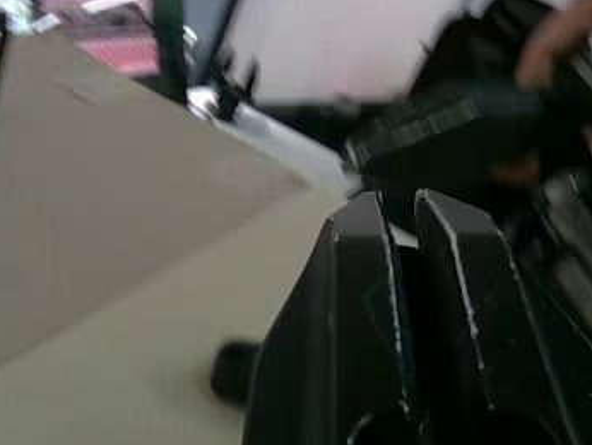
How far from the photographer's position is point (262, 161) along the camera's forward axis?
0.71m

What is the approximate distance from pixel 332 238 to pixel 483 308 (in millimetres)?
19

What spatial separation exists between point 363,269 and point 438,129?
0.247ft

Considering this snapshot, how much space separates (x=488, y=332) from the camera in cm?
6.4

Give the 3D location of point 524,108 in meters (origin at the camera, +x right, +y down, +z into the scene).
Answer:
(0.053, -0.027, 0.153)

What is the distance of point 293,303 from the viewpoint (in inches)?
2.91

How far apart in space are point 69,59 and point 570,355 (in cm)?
79.6

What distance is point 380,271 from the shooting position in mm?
72

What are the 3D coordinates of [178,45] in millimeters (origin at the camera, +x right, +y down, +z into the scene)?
(-173, -261, 991)

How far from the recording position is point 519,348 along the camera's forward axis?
2.46 inches

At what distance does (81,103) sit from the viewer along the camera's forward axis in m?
0.67

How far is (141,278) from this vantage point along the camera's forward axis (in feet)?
1.50

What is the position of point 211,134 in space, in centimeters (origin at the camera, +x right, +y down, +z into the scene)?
(-9.0, -9.5, 72.4)

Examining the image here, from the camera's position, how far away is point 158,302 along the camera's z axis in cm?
44.0

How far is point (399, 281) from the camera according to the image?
0.233 feet
